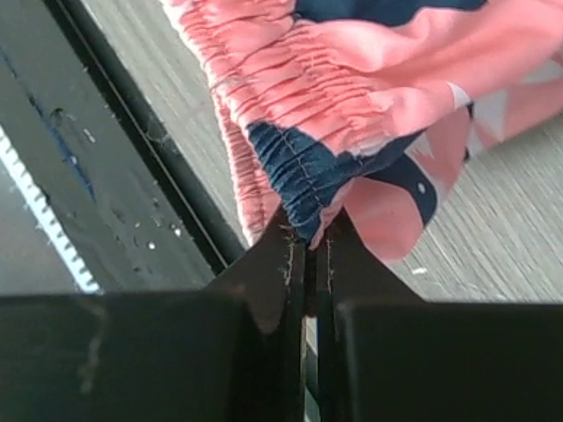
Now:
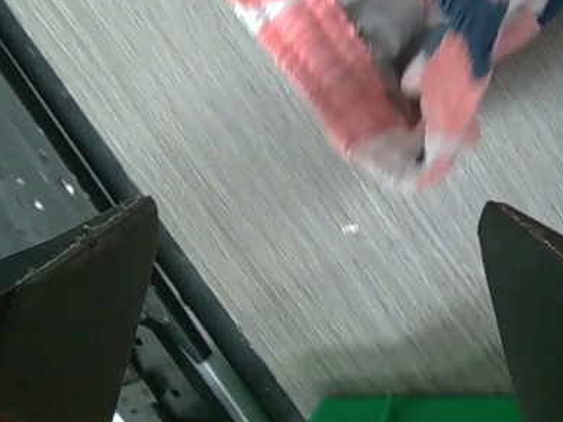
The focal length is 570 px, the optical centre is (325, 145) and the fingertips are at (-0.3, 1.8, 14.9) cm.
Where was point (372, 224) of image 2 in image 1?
[439, 267]
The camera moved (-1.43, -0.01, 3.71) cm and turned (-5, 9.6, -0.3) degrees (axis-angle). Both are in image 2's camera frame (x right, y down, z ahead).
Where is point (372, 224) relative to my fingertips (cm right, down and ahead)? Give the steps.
Same point in image 1: (439, 267)
Lens distortion: small
Corrected for the turn = (439, 267) rotated by (5, -9.6, 0.3) degrees = (341, 214)
Shift in x = 341 - 372 = -31 px
Pixels from centre = 341 - 325 = 16 px
Depth = (focal length × move right - pixels from centre × move ahead) / shift = (570 × (-1.43) - 16 × 3.71) / (-31) = (-815.1 - 59.36) / (-31) = -874.46 / (-31) = 28.2 cm
Right of the camera = (x - centre x) × depth / focal length = (372 - 325) × 28.2 / 570 = 2.3 cm
Down from the camera = (y - centre y) × depth / focal length = (224 - 145) × 28.2 / 570 = 3.9 cm
Offset = (right, down, depth) - fingertips = (2.3, 3.9, 28.2) - (-0.3, 1.8, 14.9) = (2.6, 2.1, 13.3) cm
Between the fingers? no
